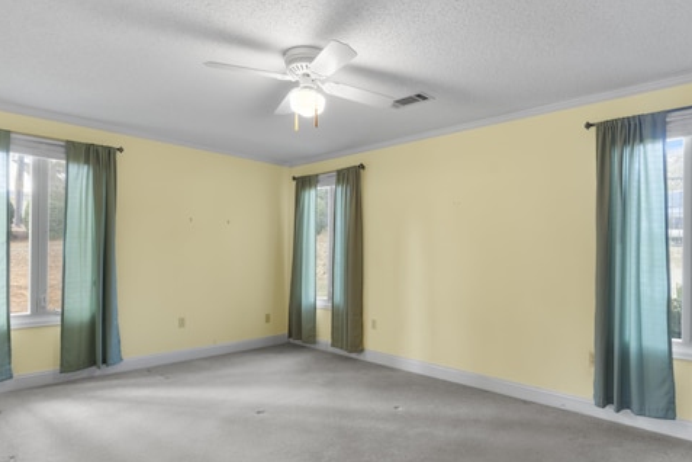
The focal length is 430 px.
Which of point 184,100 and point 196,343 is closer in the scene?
point 184,100

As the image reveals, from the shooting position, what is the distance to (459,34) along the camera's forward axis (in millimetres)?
2458

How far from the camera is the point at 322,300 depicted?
221 inches

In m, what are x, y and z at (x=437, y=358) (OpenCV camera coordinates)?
(0.95, 1.32, 4.29)

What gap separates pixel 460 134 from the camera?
422 centimetres

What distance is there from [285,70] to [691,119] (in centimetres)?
281

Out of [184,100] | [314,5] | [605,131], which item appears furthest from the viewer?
[184,100]

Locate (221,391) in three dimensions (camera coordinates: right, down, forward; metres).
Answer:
(-1.12, 1.46, 3.93)

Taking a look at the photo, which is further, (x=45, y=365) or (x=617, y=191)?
(x=45, y=365)

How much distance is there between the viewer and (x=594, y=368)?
3.17 m

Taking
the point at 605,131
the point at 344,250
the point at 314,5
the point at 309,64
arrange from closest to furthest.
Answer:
the point at 314,5
the point at 309,64
the point at 605,131
the point at 344,250

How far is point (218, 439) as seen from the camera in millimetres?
2921

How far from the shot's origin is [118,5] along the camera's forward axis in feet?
7.61

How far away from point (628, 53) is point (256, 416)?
3.62 metres

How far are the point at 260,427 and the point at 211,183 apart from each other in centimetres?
322

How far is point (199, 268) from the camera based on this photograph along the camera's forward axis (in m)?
5.29

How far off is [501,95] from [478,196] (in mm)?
1018

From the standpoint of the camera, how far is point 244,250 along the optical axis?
5.74 metres

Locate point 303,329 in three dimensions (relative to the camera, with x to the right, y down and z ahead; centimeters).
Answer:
(-53, 130, 563)

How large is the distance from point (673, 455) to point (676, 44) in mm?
2546

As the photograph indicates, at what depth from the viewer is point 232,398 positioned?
12.2 ft

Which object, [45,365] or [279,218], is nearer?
[45,365]

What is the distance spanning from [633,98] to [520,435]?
8.63ft
